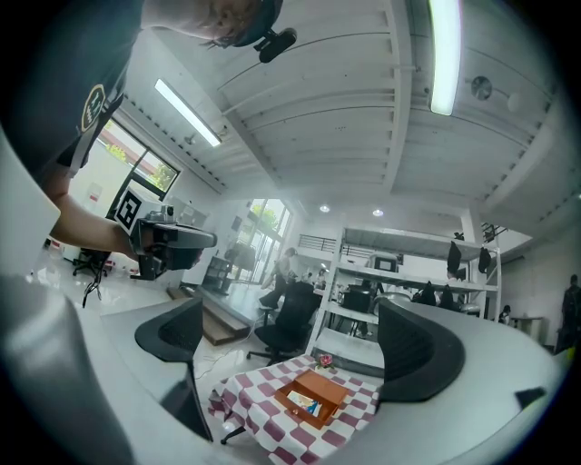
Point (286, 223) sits 652.9 centimeters from the camera.
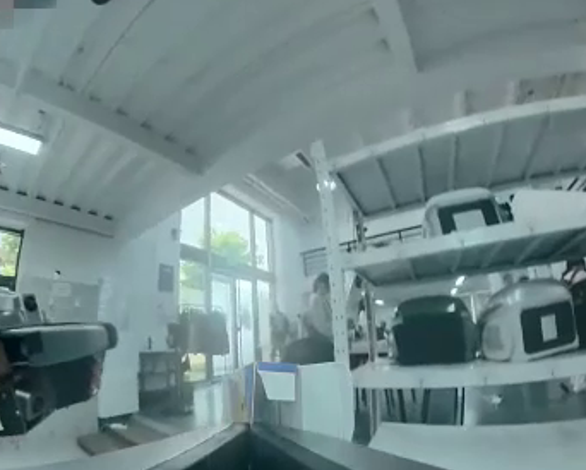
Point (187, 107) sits 192.0 centimeters from the camera.
